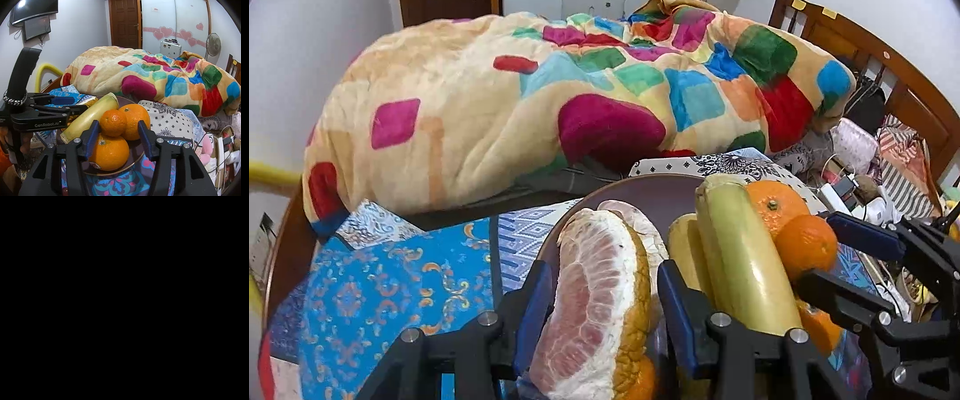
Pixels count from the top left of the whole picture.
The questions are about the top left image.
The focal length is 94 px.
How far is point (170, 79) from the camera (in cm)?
39.4
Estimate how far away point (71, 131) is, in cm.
10.6
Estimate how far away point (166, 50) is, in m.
1.186
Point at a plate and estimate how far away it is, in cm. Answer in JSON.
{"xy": [135, 159], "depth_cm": 11.7}
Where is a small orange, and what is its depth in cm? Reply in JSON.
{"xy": [113, 122], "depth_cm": 10.8}
